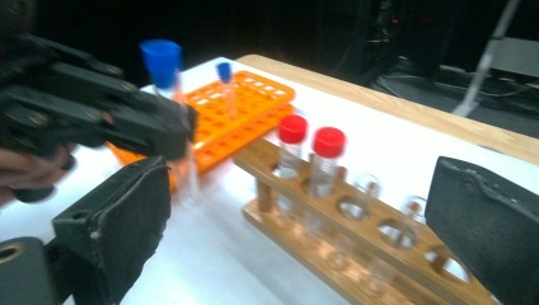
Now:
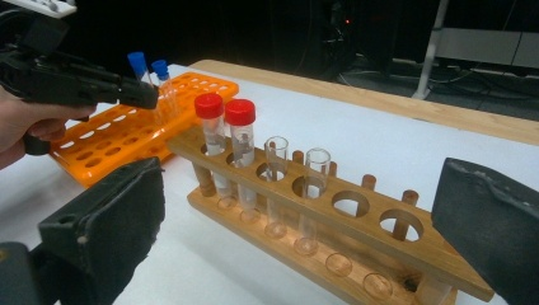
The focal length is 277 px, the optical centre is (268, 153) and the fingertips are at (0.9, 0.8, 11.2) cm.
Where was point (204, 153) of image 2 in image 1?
[272, 172]
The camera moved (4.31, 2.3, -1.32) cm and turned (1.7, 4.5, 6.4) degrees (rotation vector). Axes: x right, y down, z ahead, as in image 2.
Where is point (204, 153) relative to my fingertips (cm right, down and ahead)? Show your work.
In image 1: (272, 172)
Lens distortion: small
Without the rotation = (272, 172) rotated by (-1.7, -4.5, -6.4) degrees = (253, 181)
Disparity in x = 253 - 204 = 49 px
Pixels from centre = 253 - 268 = -15 px
Depth = (focal length * move right - pixels from centre * move ahead) / disparity = (277 * 4.31 - (-15) * (-1.32)) / 49 = (1193.87 - 19.8) / 49 = 1174.07 / 49 = 24.0 cm
Right of the camera = (x - centre x) * depth / focal length = (204 - 268) * 24.0 / 277 = -5.5 cm
Down from the camera = (y - centre y) * depth / focal length = (153 - 153) * 24.0 / 277 = 0.0 cm
From the fingertips = (right, down, depth) - fingertips = (-5.5, 0.0, 24.0) - (0.9, 0.8, 11.2) = (-6.4, -0.8, 12.8) cm
Between the fingers? no
